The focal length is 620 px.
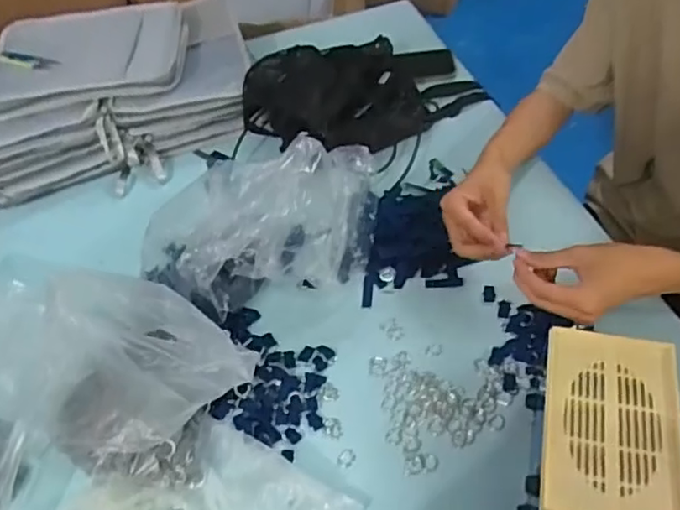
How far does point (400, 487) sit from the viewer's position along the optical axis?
63.3 cm

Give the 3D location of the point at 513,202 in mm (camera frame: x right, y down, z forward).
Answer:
(238, -72, 855)

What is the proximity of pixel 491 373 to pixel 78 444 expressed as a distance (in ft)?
1.456

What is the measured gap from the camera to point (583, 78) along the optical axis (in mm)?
879

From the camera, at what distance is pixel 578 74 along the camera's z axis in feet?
2.888

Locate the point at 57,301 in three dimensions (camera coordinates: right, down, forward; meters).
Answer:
(-0.261, 0.043, 0.574)

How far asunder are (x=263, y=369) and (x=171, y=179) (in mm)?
385

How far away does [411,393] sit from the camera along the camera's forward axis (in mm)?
689

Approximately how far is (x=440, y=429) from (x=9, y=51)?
34.11 inches

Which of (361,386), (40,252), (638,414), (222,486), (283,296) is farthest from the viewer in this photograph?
(40,252)

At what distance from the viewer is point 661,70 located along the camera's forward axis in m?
0.805

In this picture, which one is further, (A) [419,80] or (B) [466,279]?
(A) [419,80]

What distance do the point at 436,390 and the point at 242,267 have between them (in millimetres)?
268

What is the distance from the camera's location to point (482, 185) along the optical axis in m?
0.722

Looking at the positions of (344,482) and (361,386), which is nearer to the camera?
(344,482)

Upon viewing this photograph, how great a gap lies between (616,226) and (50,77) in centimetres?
91.6

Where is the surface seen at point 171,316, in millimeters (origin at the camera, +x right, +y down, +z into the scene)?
(-165, 61, 610)

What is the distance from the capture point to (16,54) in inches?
38.39

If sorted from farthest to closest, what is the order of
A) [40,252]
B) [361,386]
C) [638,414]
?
[40,252] → [361,386] → [638,414]

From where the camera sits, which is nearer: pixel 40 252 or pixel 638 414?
pixel 638 414

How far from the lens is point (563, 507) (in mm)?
482

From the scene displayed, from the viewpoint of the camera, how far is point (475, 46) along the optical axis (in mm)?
2142

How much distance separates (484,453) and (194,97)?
0.661 metres
